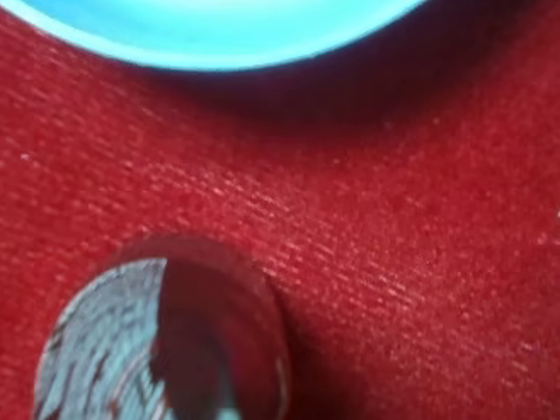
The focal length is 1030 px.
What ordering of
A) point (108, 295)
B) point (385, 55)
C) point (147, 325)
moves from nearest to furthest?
1. point (147, 325)
2. point (108, 295)
3. point (385, 55)

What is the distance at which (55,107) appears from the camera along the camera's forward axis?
0.218m

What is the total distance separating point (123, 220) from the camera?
22.3cm

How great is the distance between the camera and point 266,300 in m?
0.208

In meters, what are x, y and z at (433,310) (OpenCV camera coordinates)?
(0.034, 0.022, 0.228)

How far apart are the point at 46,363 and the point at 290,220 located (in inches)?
2.60

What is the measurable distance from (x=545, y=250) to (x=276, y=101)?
67mm

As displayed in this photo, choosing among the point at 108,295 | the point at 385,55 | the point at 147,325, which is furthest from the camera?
the point at 385,55

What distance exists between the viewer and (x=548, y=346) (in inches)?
9.07

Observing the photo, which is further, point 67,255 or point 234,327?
point 67,255

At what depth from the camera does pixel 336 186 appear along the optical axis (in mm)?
223

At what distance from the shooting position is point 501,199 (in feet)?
0.736

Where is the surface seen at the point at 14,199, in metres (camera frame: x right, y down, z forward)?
(-0.057, -0.002, 0.221)

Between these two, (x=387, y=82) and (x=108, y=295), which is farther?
(x=387, y=82)

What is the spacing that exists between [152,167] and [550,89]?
0.279ft

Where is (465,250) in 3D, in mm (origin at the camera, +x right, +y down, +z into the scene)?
(40, 9, 226)

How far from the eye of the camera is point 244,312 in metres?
0.173

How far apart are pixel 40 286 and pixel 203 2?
0.231 ft

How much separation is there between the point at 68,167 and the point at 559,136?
0.104 meters

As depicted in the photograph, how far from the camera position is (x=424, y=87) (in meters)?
0.220

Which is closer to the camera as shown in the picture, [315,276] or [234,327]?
[234,327]

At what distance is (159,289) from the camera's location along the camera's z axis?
159 mm

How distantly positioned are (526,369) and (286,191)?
0.067 metres
